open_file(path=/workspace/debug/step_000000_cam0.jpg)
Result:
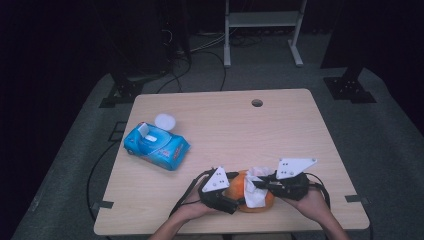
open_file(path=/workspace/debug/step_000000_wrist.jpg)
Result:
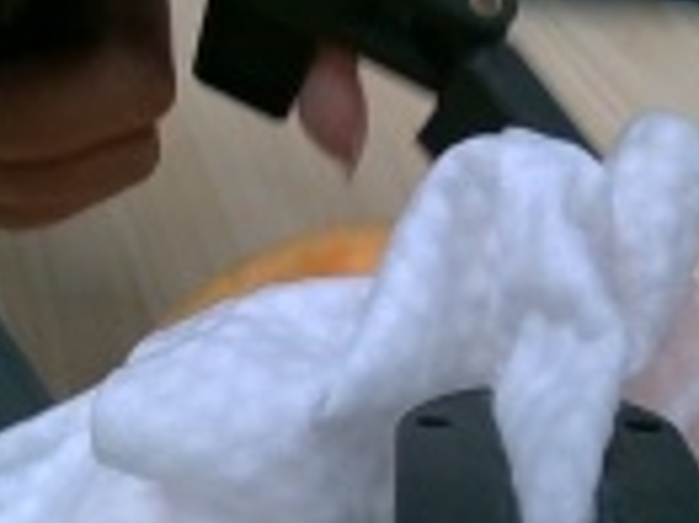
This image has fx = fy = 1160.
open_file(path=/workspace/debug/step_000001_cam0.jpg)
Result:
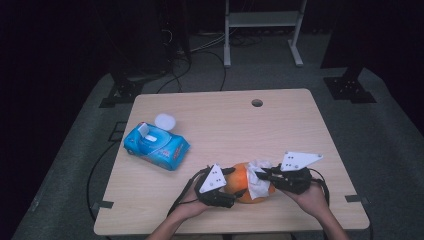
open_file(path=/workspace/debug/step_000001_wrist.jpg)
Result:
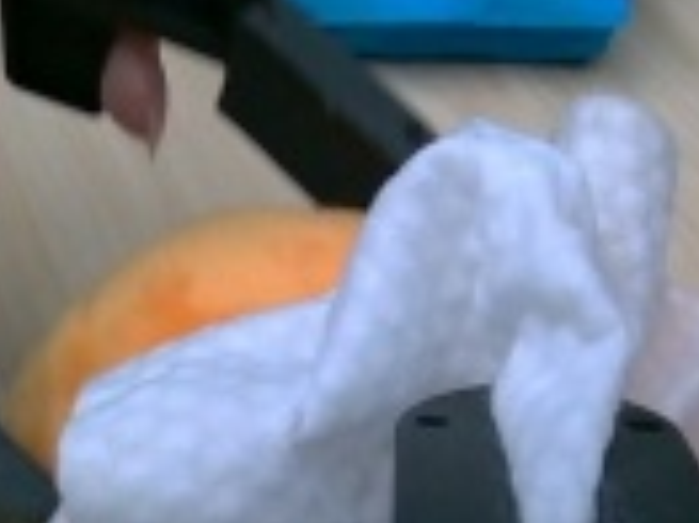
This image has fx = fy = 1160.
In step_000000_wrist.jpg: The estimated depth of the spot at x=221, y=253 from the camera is 28.8cm.
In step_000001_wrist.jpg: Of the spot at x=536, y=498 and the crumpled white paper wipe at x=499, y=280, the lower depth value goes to the spot at x=536, y=498.
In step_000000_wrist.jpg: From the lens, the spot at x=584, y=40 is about 35.2cm away.
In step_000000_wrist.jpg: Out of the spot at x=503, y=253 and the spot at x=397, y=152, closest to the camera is the spot at x=503, y=253.
